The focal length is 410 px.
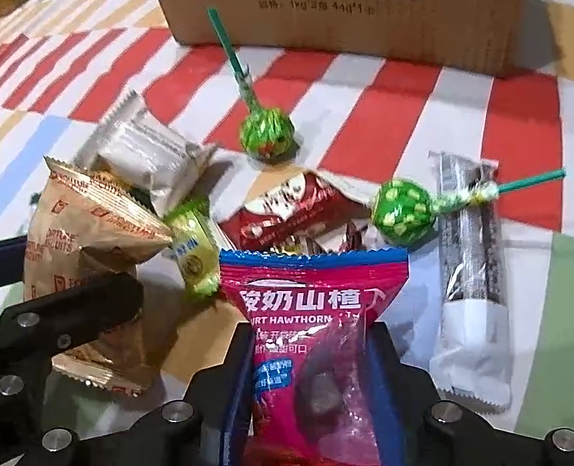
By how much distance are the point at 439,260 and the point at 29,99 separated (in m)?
0.355

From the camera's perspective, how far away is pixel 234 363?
0.095 metres

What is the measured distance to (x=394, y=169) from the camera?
0.181 metres

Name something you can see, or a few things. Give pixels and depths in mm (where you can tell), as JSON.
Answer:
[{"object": "magenta hawthorn packet", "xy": [315, 332], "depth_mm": 103}, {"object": "long clear-and-black bar", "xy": [472, 272]}, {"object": "dark red candy wrapper", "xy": [285, 211], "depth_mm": 158}, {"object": "green lollipop", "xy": [402, 208], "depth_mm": 145}]

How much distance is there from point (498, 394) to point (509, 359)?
1.4cm

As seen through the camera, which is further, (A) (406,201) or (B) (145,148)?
(B) (145,148)

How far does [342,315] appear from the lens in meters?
0.104

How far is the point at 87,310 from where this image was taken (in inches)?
4.61

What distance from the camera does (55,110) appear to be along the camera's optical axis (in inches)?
10.95

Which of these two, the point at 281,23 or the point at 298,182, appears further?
the point at 281,23

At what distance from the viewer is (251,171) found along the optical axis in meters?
0.197

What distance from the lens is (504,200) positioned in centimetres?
16.0

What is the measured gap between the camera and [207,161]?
0.190 metres

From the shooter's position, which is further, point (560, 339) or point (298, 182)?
point (298, 182)

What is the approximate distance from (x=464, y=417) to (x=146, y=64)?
29.9 centimetres

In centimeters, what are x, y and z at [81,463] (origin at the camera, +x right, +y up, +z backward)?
(-4.1, -4.5, -6.4)

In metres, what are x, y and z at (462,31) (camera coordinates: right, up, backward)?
(0.091, 0.105, -0.182)

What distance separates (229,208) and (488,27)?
16.0 centimetres
